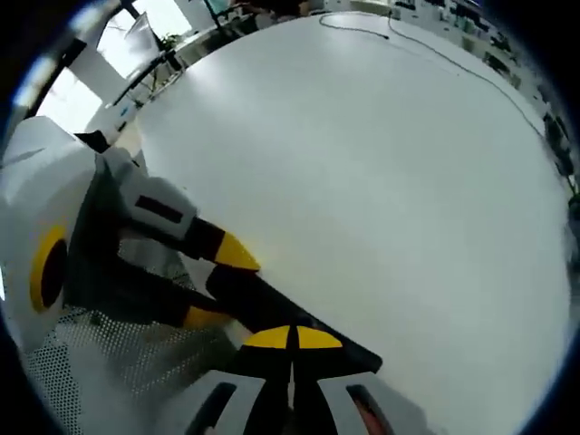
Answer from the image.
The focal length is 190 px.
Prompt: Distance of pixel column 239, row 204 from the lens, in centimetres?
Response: approximately 17.2 cm

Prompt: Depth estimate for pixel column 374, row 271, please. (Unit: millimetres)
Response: approximately 130 mm

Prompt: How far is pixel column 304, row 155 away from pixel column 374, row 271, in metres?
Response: approximately 0.121 m

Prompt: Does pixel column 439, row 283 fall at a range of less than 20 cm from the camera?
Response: yes

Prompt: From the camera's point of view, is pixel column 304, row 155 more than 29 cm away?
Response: no

